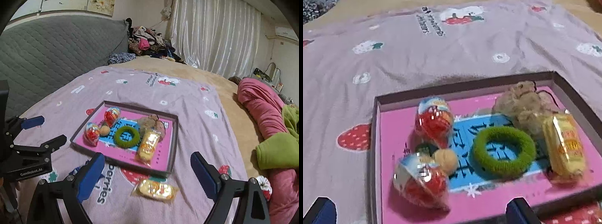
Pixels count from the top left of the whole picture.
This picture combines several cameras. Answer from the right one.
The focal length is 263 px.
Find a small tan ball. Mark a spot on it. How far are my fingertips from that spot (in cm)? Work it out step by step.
Where the fingertips would meet: at (423, 198), depth ≈ 13.1 cm
Small tan ball: at (447, 160), depth ≈ 29.4 cm
Forward = object depth - fingertip depth = 29.4 - 13.1 = 16.3 cm
Right of the fingertips ≈ 2.7 cm
Down from the fingertips ≈ -0.2 cm
Total distance = sqrt(forward^2 + right^2 + down^2) = sqrt(16.3^2 + 2.7^2 + (-0.2)^2) = 16.5 cm
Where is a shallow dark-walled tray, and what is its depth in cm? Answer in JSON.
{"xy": [589, 111], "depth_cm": 32.3}
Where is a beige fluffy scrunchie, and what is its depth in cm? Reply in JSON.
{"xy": [525, 103], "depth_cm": 32.4}
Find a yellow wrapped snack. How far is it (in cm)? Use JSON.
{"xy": [563, 144], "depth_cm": 27.0}
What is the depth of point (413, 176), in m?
0.25
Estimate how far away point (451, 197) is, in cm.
28.6
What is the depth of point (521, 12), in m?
0.70
